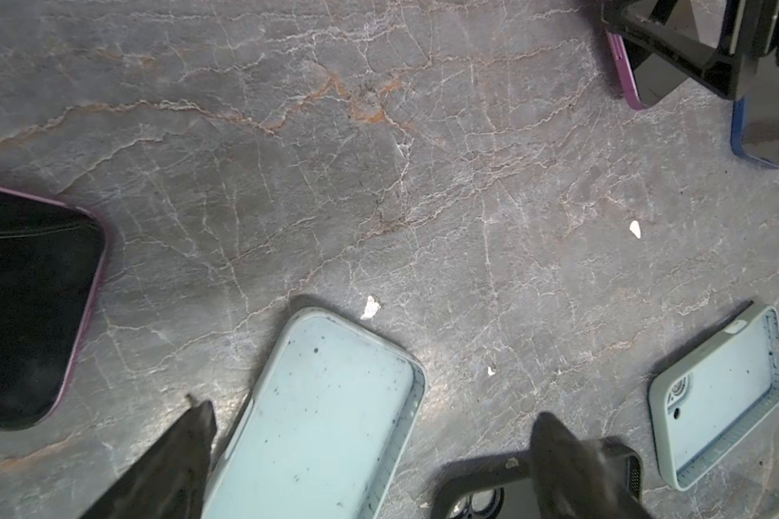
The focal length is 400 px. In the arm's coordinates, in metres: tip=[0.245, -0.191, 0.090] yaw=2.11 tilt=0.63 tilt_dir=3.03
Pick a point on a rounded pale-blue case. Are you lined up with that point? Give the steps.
Rounded pale-blue case: at (318, 436)
Spot straight below the gripper: (288, 333)
Offset right in the image ≈ 0.013 m
Offset up in the image ≈ -0.044 m
Image right, in the arm's axes = (cos(yaw), sin(yaw)) = (cos(2.11), sin(2.11)) = (-0.513, 0.858)
Image up, in the arm's axes = (-sin(yaw), cos(yaw)) = (-0.858, -0.513)
Move = offset right × image right + offset up × image up = 0.013 × (-0.513, 0.858) + (-0.044) × (-0.858, -0.513) = (0.031, 0.034) m
New position = tip + move = (0.245, -0.191) + (0.031, 0.034) = (0.276, -0.157) m
Distance to move = √(0.031² + 0.034²) = 0.046 m
Lined up (within 0.02 m)? 0.046 ≥ 0.02, so no
